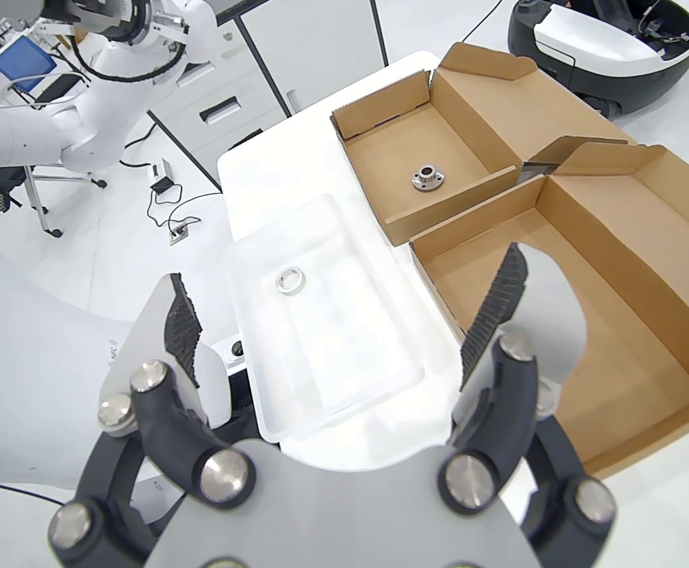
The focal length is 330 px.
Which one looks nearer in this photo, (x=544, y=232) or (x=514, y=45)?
(x=544, y=232)

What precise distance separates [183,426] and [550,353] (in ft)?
0.281

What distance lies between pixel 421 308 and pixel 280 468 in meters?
0.427

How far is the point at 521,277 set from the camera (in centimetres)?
8.8

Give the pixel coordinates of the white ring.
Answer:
(290, 282)

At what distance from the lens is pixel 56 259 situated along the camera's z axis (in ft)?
7.103

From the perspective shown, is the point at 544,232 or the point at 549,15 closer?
the point at 544,232

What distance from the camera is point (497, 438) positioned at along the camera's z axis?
0.212ft

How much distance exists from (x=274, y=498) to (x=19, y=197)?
393.8cm

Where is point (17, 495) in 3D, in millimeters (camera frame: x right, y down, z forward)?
(-1545, 1004, 1503)

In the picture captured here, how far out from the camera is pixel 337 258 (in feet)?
1.818

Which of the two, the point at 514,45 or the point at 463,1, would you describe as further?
the point at 463,1

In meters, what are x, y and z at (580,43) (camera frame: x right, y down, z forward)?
(0.920, -0.938, 1.103)

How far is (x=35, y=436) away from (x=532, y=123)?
812 millimetres

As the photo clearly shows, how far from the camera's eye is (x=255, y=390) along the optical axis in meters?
0.398

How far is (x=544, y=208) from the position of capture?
0.462 meters

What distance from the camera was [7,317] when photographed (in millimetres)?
319

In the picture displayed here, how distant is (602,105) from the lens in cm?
124.1

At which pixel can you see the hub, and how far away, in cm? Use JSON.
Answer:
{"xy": [428, 176], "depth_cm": 54.0}
